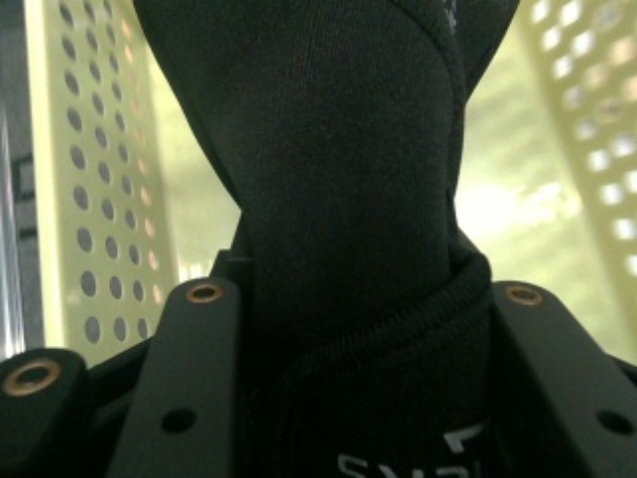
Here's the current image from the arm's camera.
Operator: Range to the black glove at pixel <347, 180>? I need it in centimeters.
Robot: 7.0cm
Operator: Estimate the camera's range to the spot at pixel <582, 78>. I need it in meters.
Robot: 0.182m
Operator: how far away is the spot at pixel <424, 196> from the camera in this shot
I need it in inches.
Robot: 2.8in
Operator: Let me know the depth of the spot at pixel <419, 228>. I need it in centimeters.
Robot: 7.1cm
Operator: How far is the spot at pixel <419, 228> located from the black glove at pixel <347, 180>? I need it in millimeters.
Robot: 14mm
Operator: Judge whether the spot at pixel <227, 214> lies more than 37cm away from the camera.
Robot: no
